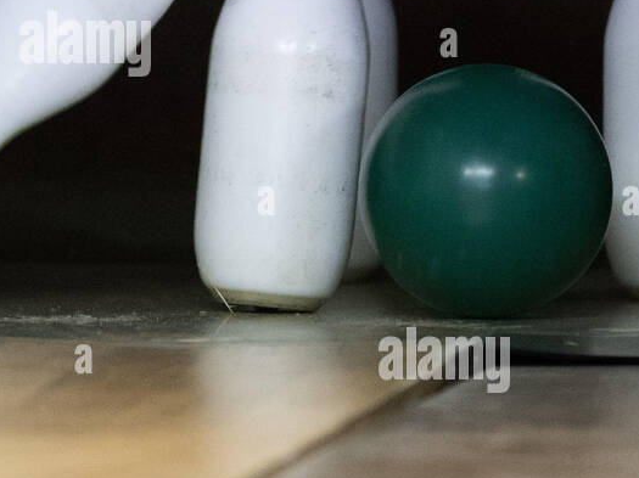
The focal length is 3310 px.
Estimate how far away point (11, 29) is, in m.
2.16
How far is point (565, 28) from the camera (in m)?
2.81
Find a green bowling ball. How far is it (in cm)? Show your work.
Location: (487, 189)
Endpoints: (485, 66), (491, 315)
Size in pixels = sqrt((491 - 485)**2 + (315 - 66)**2) = 249 px
Actual size ~ 15.7 cm
Depth = focal length * actual size / size in pixels = 3310 * 15.7 / 249 = 208.7 cm
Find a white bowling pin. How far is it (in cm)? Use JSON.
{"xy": [295, 3], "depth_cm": 212.4}
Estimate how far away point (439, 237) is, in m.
2.07
